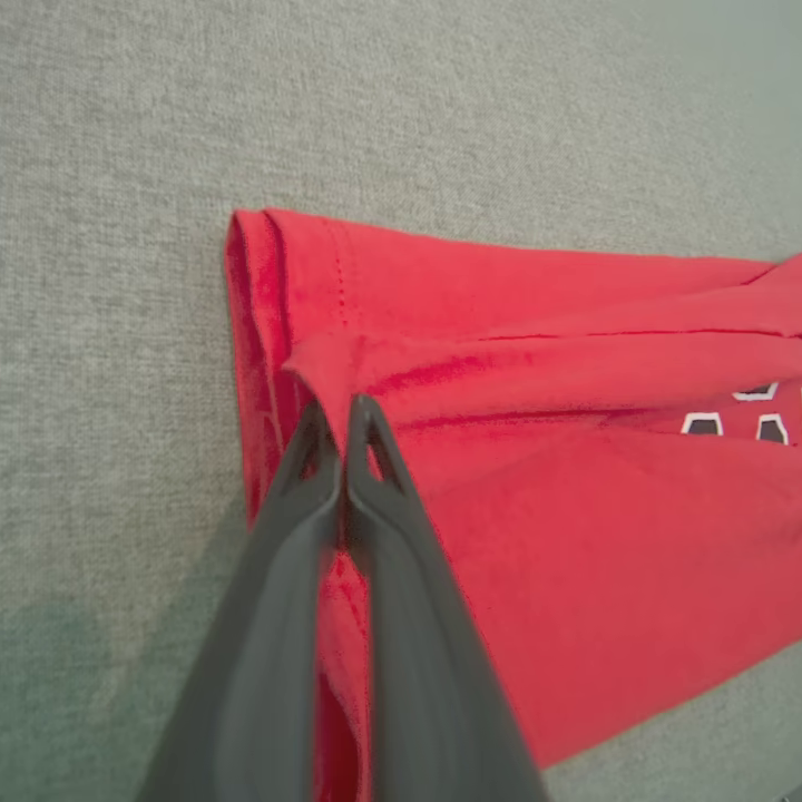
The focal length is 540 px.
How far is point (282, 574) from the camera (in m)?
0.066
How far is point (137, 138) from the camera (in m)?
0.125
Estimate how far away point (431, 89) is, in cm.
17.7
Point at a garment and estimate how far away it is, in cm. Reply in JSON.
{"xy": [661, 547], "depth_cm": 16.1}
